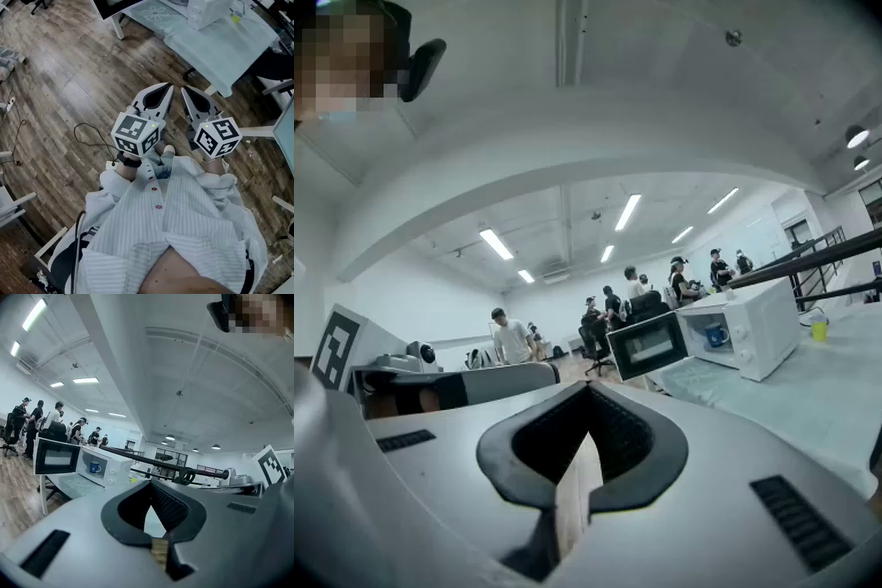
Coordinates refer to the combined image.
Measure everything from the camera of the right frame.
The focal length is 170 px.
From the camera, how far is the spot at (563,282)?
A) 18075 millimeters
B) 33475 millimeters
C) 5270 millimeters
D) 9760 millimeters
C

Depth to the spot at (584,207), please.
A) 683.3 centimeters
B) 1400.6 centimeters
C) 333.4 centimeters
C

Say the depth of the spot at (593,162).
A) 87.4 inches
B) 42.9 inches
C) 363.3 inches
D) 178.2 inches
B

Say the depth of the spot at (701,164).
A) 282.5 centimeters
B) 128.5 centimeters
B

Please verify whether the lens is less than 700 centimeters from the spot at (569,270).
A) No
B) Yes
B

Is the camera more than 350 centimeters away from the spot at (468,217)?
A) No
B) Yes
A

